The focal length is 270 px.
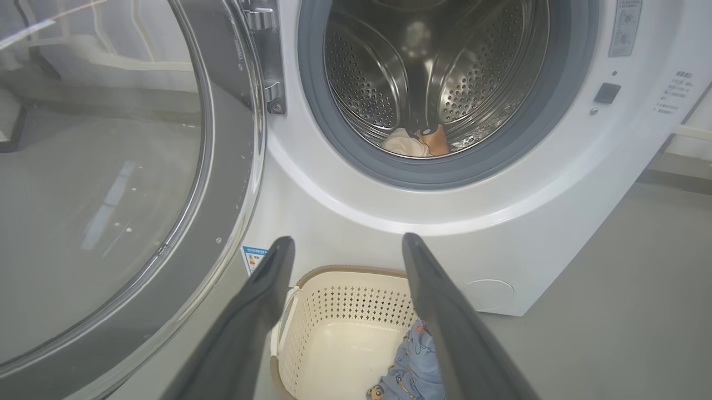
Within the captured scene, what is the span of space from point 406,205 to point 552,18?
29.0 centimetres

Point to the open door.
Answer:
(110,167)

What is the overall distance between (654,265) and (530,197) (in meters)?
0.694

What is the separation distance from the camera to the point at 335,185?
16.65 inches

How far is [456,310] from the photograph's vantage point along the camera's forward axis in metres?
0.076

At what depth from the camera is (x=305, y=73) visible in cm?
32.9

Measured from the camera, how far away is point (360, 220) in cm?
44.5

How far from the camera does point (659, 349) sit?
0.534 meters

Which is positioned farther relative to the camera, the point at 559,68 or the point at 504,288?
the point at 504,288

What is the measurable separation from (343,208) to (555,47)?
339mm

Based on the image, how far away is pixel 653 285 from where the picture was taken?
2.192 ft

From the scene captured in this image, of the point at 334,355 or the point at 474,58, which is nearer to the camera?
the point at 334,355

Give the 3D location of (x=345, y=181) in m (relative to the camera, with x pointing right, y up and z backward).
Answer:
(-0.015, 0.020, -0.420)

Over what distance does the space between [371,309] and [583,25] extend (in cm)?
51.9

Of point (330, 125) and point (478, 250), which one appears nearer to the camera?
point (330, 125)

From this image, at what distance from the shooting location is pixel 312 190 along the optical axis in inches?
16.62

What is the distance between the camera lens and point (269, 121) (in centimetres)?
37.1

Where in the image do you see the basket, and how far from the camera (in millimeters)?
[345,273], 493 millimeters

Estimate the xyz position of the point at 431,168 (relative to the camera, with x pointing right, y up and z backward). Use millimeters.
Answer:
(113, 39, -406)
